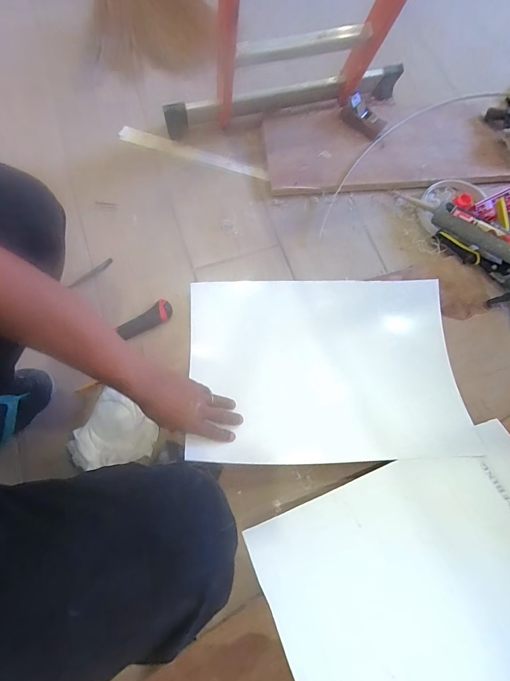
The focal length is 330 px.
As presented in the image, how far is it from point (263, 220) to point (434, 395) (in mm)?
505

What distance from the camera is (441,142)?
0.80 m

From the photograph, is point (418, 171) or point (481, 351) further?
point (418, 171)

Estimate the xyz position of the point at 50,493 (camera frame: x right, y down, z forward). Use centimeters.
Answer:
(-18.8, 14.1, 30.5)

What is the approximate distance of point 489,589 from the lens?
0.47 metres

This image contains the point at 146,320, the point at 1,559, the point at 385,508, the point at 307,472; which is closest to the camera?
the point at 1,559

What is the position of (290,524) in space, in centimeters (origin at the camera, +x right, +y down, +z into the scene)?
(5.2, 27.4, 49.5)

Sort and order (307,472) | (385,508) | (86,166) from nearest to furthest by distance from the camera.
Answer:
(385,508) < (307,472) < (86,166)

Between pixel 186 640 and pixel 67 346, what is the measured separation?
0.29 m

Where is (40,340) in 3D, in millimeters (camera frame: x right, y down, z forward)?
(-215, 0, 333)

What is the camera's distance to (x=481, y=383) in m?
0.67

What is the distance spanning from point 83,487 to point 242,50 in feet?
2.44

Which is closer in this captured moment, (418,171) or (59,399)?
(59,399)

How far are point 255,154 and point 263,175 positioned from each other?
0.198 ft

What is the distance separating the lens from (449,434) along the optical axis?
0.59 meters

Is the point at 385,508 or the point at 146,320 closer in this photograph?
the point at 385,508

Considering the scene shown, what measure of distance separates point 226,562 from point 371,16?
2.979ft

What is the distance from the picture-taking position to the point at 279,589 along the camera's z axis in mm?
441

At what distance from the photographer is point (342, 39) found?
0.67 metres

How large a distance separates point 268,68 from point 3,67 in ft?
2.14

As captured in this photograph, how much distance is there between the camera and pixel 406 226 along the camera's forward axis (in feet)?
2.48

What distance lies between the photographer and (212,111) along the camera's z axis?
29.68 inches

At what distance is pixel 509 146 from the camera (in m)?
0.79
